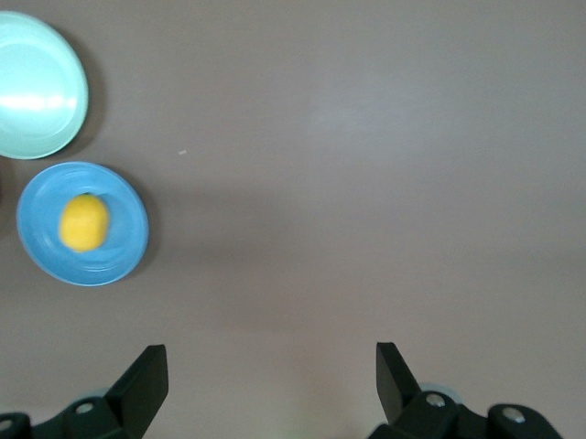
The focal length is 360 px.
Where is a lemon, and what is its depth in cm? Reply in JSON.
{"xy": [84, 219], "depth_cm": 50.7}
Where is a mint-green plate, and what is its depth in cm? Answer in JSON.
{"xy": [43, 84], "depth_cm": 52.1}
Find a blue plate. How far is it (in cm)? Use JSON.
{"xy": [61, 182], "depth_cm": 54.6}
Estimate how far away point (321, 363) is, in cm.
62.1
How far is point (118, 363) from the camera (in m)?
0.62
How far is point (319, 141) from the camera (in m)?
0.54
